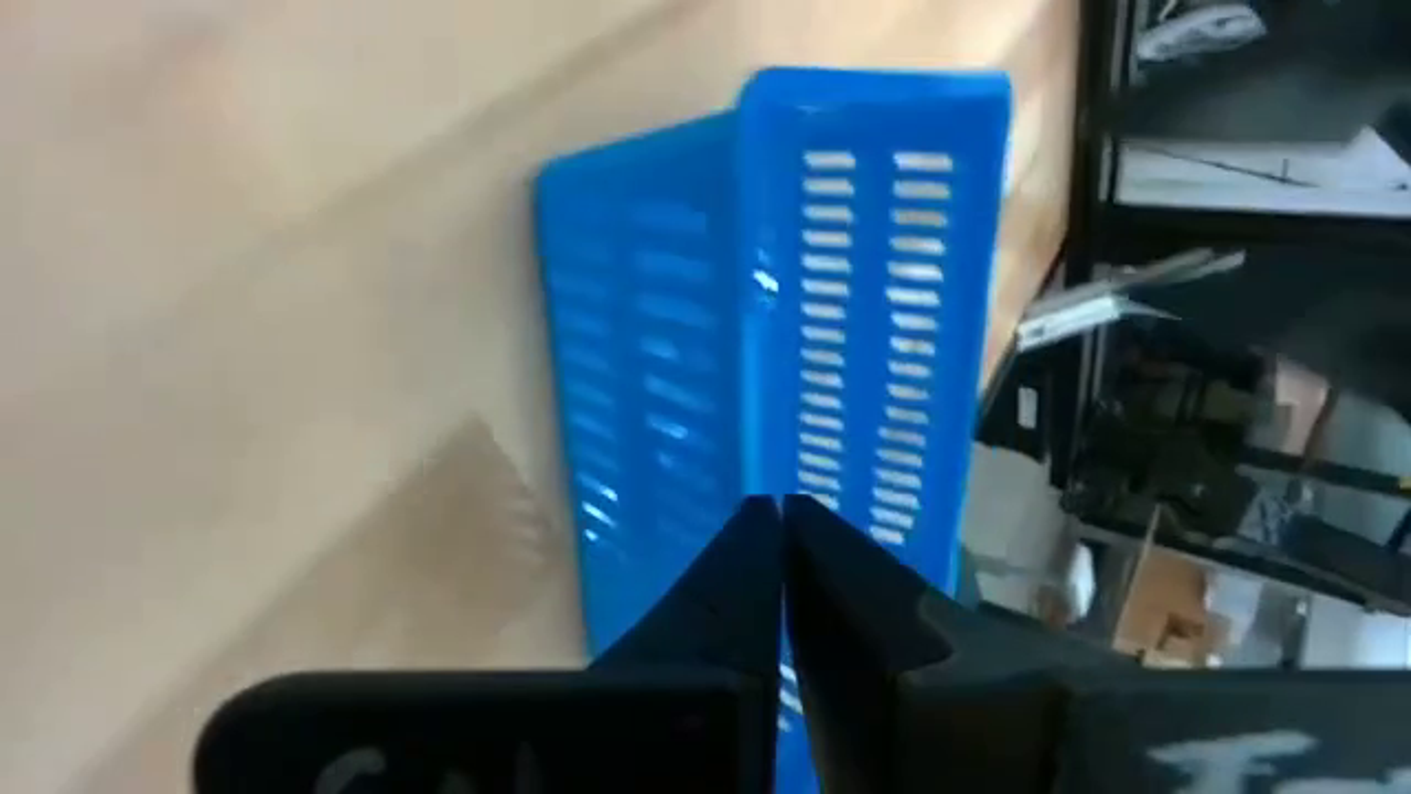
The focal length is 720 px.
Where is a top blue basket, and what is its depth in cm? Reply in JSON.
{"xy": [697, 318], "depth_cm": 11.7}
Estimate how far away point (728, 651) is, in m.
0.061
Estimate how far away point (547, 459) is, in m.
0.151
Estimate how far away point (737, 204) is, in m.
0.104
